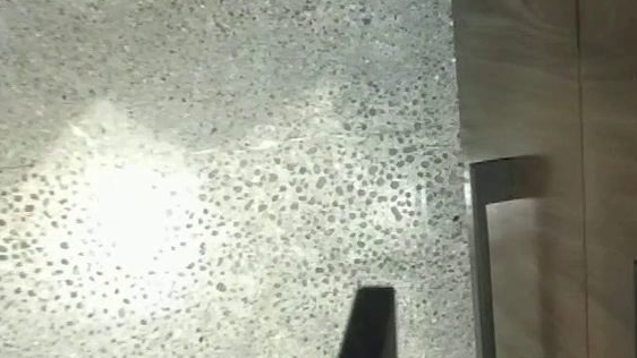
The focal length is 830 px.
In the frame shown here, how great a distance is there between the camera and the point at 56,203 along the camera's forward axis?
870 mm

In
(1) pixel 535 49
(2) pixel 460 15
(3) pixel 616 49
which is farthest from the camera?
(2) pixel 460 15

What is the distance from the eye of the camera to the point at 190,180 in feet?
2.88

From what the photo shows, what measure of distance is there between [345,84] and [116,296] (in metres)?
0.32

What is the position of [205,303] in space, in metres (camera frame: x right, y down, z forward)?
(-0.116, 0.132, 0.911)

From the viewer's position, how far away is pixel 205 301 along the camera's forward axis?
2.988 feet

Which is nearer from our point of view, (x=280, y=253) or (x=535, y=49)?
(x=535, y=49)

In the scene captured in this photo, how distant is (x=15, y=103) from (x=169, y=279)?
0.22 m

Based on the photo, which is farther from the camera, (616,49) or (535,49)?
(535,49)

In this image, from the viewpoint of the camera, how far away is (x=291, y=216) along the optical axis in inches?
35.35

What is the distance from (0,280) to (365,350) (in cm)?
81.9

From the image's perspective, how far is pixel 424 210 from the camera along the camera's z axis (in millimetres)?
912

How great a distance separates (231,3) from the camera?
0.84 meters

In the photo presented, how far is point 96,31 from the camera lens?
0.83m

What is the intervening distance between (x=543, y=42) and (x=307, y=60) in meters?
0.32

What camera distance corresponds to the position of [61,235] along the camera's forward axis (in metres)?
0.88

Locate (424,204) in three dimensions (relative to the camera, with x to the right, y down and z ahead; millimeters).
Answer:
(117, 28, 910)

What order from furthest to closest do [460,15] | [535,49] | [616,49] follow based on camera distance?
[460,15] → [535,49] → [616,49]

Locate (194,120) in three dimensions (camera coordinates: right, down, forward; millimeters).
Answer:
(-119, -57, 864)

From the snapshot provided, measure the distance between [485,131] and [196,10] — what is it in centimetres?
30.2

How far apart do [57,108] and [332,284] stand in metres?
0.33

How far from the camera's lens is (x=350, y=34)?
33.80 inches
